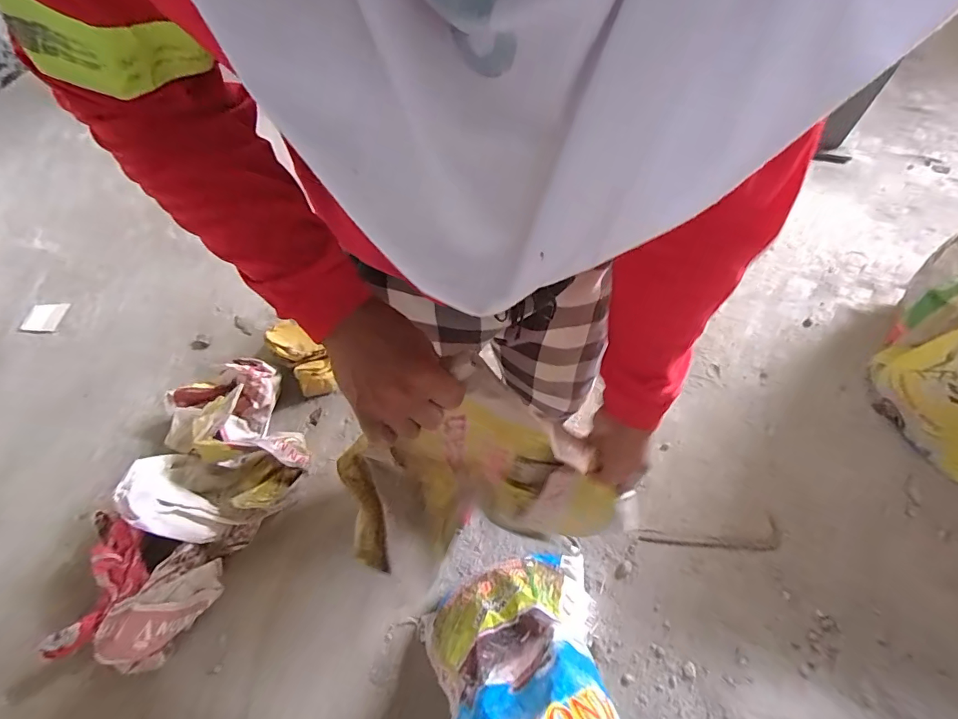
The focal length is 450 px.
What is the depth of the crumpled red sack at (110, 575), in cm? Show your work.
Opposite edges: (114, 514), (53, 659)
Physical size ≈ 33.1 cm
Apparent size = √((114 - 53)² + (659 - 514)²) = 157 px
Distance from the camera = focal length × physical size / apparent size = 450 × 33.1 / 157 = 94.9 cm
